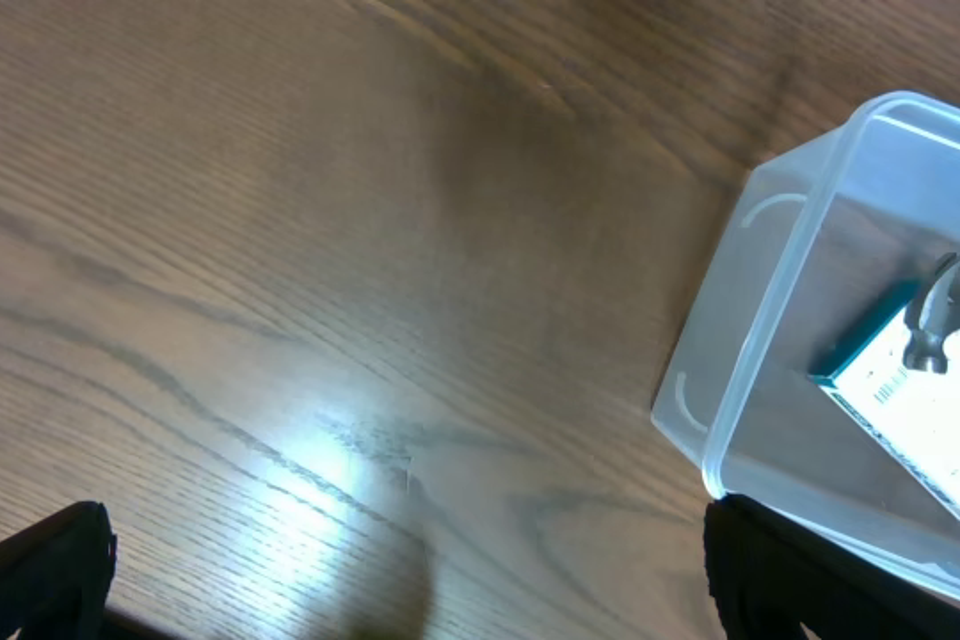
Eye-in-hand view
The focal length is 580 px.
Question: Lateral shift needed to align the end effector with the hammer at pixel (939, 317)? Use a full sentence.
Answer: Laterally, the hammer at pixel (939, 317) lies away from the gripper tips by 10.6 in to the right.

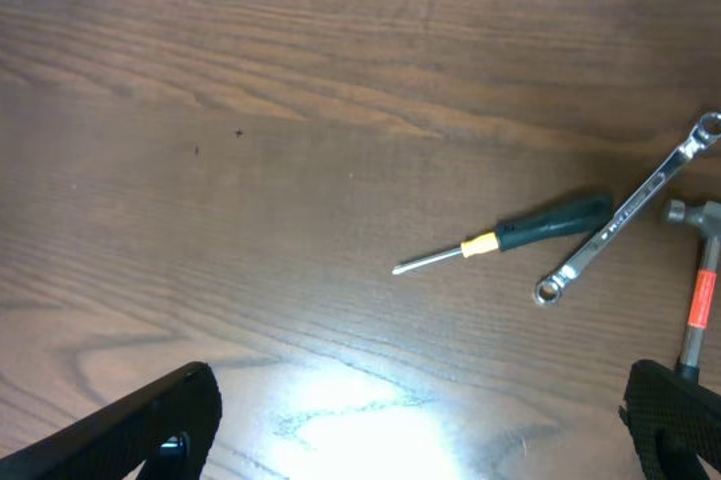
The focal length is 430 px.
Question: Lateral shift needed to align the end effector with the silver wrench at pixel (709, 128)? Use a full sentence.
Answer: Laterally, the silver wrench at pixel (709, 128) lies away from the gripper tips by 7.5 in to the right.

